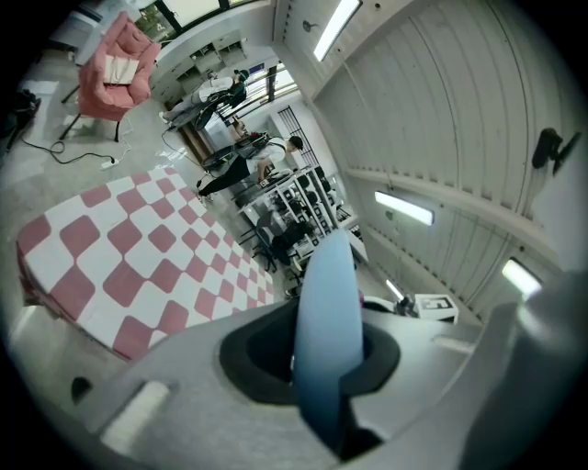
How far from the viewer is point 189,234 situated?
0.41 metres

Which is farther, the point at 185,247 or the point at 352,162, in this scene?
the point at 352,162

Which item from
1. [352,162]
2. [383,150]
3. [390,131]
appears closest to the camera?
[390,131]

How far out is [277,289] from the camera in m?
2.54

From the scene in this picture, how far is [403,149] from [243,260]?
2.44 m

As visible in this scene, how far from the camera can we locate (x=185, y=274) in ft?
1.07

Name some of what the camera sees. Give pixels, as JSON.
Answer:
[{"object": "pale blue round plate", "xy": [326, 340]}]

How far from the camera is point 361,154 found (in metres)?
2.56

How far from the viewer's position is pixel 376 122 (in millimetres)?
1687

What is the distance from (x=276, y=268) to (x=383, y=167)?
9.532ft

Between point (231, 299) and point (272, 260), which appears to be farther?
point (272, 260)

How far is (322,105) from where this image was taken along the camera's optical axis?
250.5cm

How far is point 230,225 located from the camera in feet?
7.33

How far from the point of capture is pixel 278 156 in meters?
1.65

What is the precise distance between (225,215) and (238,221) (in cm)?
37.6

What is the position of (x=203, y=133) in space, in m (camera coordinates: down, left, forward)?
(-2.169, 2.101, 2.260)

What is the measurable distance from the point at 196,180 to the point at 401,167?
326.3cm

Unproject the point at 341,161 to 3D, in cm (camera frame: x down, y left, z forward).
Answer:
(-183.9, -104.1, 322.6)
